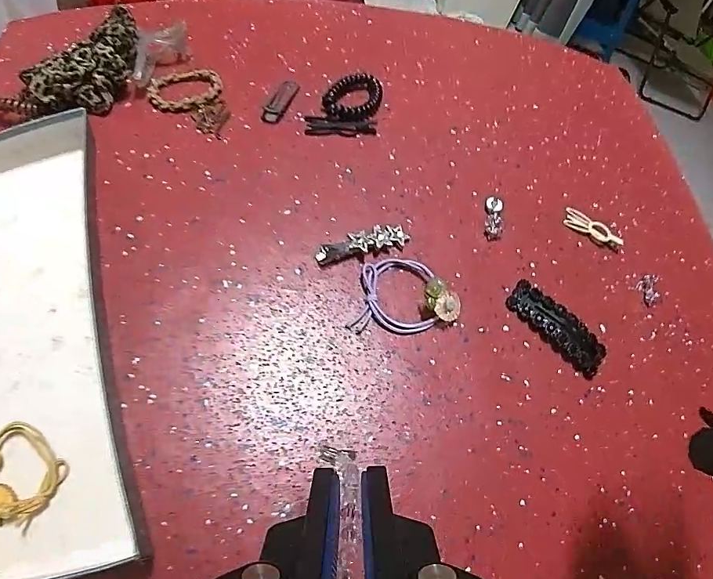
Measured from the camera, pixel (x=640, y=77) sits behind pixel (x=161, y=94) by 147 cm.
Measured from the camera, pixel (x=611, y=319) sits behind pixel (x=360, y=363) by 6 cm.
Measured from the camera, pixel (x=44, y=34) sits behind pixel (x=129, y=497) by 17 cm.
